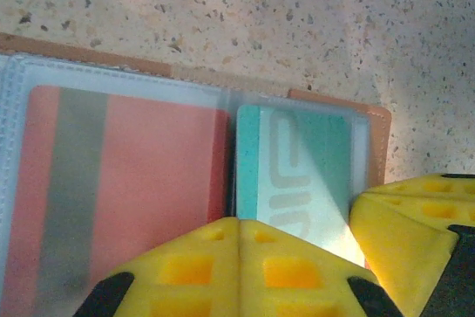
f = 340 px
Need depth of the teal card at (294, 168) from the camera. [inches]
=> It's about 4.4 in away.
